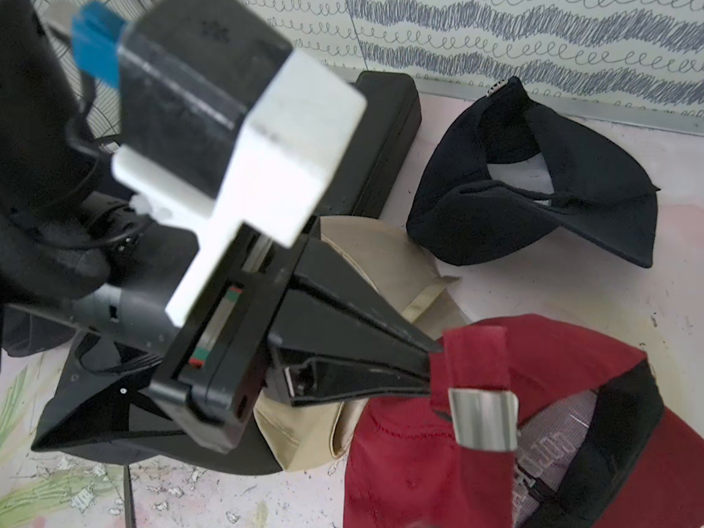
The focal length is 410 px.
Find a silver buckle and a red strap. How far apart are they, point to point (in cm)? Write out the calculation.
Silver buckle: pixel (482, 409), depth: about 11.8 cm
Red strap: pixel (470, 363), depth: about 12.0 cm
Offset in the image plane: about 1.3 cm
Depth offset = 12.0 - 11.8 = 0.2 cm
Total distance = sqrt(offset in the image plane^2 + depth offset^2) = sqrt(1.3^2 + 0.2^2) = 1.3 cm
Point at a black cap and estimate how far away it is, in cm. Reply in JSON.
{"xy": [474, 218], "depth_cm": 31.8}
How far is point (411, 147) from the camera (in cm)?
49.2
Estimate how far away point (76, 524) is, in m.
0.43
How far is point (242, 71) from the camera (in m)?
0.08
